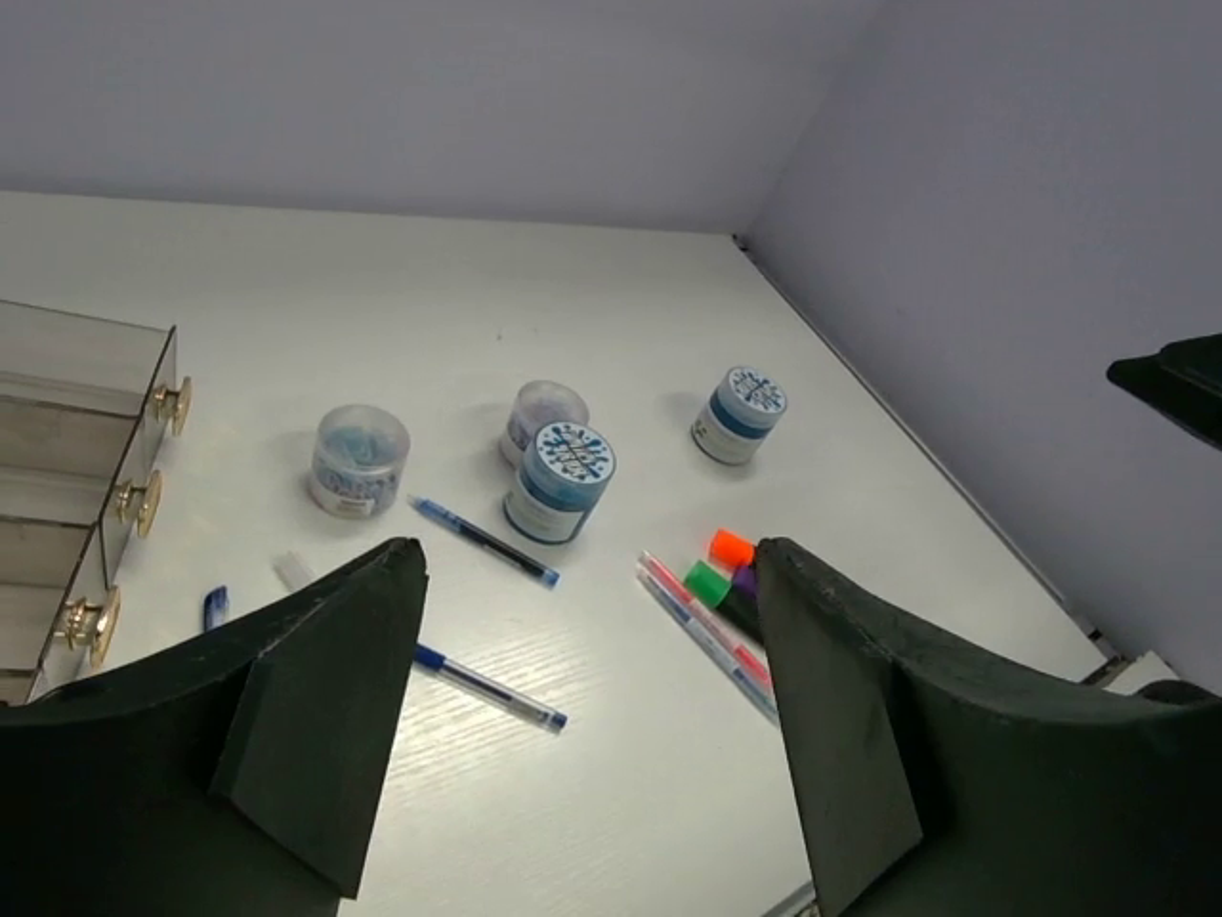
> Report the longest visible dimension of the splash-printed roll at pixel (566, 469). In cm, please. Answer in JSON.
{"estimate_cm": 9.0}
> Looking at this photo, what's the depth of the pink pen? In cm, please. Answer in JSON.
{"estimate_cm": 55.5}
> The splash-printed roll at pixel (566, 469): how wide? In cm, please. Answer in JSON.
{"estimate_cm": 6.0}
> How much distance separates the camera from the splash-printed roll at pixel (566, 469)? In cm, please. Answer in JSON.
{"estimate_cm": 51.6}
